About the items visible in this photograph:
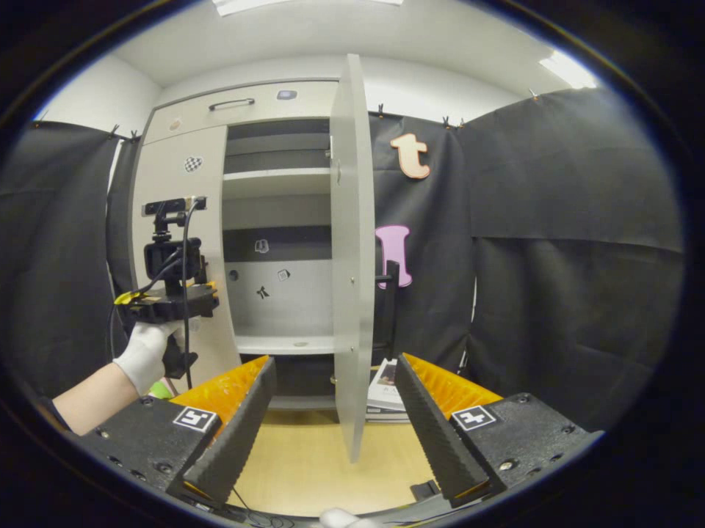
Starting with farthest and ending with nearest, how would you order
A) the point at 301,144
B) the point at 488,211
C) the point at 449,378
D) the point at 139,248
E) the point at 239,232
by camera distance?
1. the point at 488,211
2. the point at 239,232
3. the point at 301,144
4. the point at 139,248
5. the point at 449,378

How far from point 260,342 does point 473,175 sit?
1266mm

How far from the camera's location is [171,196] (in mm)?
390

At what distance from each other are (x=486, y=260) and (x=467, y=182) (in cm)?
47.2

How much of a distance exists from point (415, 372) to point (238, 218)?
843 millimetres

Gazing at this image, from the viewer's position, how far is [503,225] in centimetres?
90.6

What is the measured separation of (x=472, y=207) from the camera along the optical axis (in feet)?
3.553

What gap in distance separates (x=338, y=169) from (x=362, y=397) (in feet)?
1.252

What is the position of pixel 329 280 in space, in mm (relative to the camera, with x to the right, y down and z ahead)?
(-87, 71, 890)

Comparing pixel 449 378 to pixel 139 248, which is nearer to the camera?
pixel 449 378

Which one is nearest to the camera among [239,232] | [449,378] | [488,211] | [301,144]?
[449,378]

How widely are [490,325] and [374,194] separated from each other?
93.8cm

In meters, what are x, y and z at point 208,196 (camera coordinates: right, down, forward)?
(-0.298, -0.165, 0.411)

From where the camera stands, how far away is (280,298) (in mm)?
868

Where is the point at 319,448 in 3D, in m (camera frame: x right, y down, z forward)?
(-0.085, 0.666, 0.523)

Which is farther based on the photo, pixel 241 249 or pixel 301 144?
pixel 241 249

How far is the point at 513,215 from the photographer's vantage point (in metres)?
0.841

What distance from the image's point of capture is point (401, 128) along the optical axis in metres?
1.025

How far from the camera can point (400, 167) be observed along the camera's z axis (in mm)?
1036

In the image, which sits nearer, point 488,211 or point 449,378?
point 449,378

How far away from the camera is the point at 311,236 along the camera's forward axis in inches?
33.50

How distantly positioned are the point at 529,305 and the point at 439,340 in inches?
21.24

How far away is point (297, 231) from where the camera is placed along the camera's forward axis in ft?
2.754
